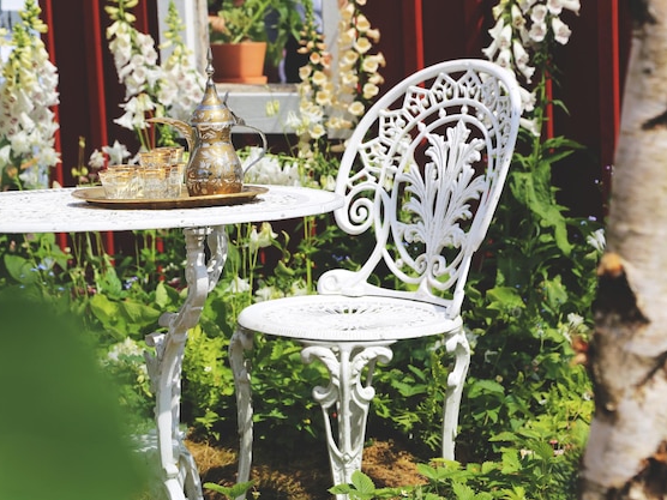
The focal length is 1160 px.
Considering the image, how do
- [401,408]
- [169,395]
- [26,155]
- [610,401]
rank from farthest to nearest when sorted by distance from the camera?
[26,155] > [401,408] > [169,395] > [610,401]

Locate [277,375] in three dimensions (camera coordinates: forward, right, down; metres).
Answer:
(3.52, -0.17, 0.38)

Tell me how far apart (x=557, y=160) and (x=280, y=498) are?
1.53 meters

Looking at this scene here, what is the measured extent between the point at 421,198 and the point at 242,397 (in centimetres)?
79

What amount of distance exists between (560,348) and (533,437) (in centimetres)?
102

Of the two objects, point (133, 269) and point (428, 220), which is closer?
point (428, 220)

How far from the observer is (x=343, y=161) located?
344 centimetres

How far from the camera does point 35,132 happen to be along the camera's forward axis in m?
4.14

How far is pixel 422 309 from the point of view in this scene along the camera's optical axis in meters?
3.02

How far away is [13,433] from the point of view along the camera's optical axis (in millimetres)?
202

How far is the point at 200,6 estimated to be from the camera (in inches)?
186

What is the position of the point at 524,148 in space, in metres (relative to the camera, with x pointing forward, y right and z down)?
(4.10, 0.68, -0.36)

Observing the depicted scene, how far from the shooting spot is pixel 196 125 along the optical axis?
2770 millimetres

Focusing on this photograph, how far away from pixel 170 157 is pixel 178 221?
0.53 meters

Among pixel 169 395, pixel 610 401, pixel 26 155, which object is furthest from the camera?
pixel 26 155

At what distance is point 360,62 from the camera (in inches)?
168

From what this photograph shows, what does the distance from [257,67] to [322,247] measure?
2.06 meters

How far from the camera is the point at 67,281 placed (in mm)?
4512

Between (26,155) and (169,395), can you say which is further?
(26,155)

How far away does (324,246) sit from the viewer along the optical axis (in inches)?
162

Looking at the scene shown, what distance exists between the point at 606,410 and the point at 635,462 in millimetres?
66

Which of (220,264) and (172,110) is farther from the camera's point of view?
(172,110)

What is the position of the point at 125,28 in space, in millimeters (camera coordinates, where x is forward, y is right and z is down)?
(4257, -767, -817)
